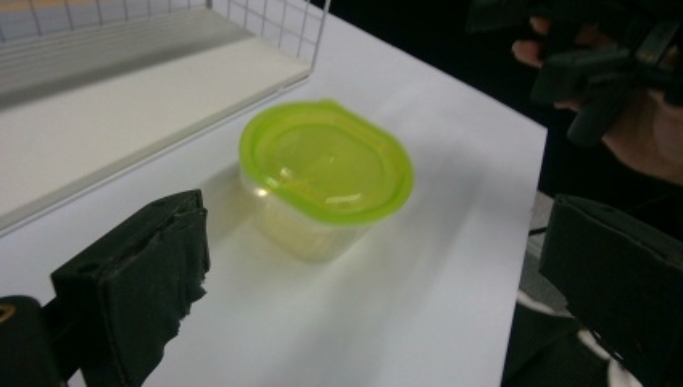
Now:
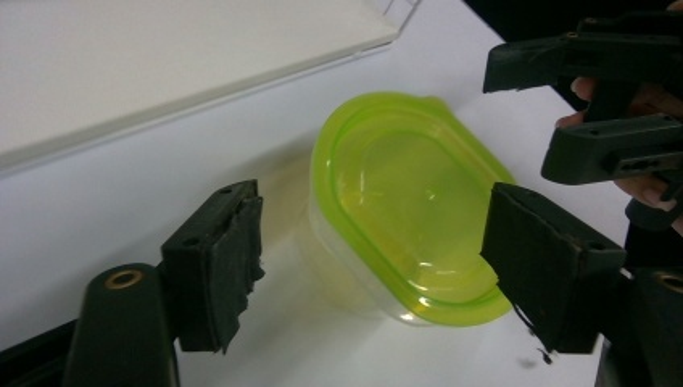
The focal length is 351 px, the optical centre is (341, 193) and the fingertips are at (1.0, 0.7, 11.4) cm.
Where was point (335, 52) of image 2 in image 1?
[262, 91]
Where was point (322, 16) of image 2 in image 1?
[247, 69]
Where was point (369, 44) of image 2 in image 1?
[289, 80]
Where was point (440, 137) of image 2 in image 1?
[334, 123]
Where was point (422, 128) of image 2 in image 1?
[319, 120]
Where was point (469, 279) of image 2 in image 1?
[378, 188]
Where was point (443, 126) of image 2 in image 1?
[335, 115]
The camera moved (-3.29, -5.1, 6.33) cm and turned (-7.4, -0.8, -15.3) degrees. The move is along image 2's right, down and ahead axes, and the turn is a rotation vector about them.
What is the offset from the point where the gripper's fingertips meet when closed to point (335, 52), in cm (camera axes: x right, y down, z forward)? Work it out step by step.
In image 1: (262, 91)
Lens distortion: small
Corrected for the turn = (262, 91) rotated by (7.4, 0.8, 15.3) degrees = (300, 23)
Shift in x = 300 - 335 = -35 px
Pixels from centre = 300 - 341 = -41 px
Depth = (focal length · move right - pixels from centre · move ahead) / shift = (351 · (-3.29) - (-41) · 6.33) / (-35) = (-1154.79 - (-259.53)) / (-35) = -895.26 / (-35) = 25.6 cm
Right of the camera = (x - centre x) · depth / focal length = (335 - 341) · 25.6 / 351 = -0.4 cm
Down from the camera = (y - centre y) · depth / focal length = (52 - 193) · 25.6 / 351 = -10.3 cm
Offset = (right, down, depth) - fingertips = (-0.4, -10.3, 25.6) - (1.0, 0.7, 11.4) = (-1.4, -11.0, 14.2) cm
Between the fingers? no
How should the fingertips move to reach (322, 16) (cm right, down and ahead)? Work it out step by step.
In image 1: (247, 69)
Lens distortion: small
Corrected for the turn = (247, 69) rotated by (7.4, 0.8, 15.3) degrees = (291, -5)
Shift in x = 291 - 322 = -31 px
Pixels from centre = 291 - 341 = -50 px
Depth = (focal length · move right - pixels from centre · move ahead) / shift = (351 · (-3.29) - (-50) · 6.33) / (-31) = (-1154.79 - (-316.5)) / (-31) = -838.29 / (-31) = 27.0 cm
Right of the camera = (x - centre x) · depth / focal length = (322 - 341) · 27.0 / 351 = -1.5 cm
Down from the camera = (y - centre y) · depth / focal length = (16 - 193) · 27.0 / 351 = -13.6 cm
Offset = (right, down, depth) - fingertips = (-1.5, -13.6, 27.0) - (1.0, 0.7, 11.4) = (-2.5, -14.3, 15.6) cm
Between the fingers? no
